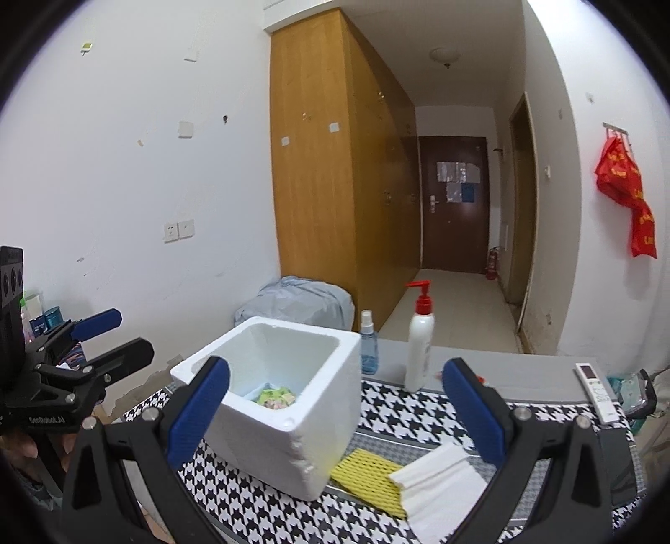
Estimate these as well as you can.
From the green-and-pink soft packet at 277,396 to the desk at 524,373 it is 48 centimeters.
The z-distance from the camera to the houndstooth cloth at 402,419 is 36 centimeters.
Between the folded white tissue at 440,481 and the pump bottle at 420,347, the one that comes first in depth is the folded white tissue.
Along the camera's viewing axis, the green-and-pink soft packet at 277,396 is 33 centimeters out.
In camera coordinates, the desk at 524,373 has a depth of 40 centimeters.
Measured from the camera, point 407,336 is 203 centimeters away.
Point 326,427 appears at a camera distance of 24 centimeters.
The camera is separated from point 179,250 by 109 centimeters.
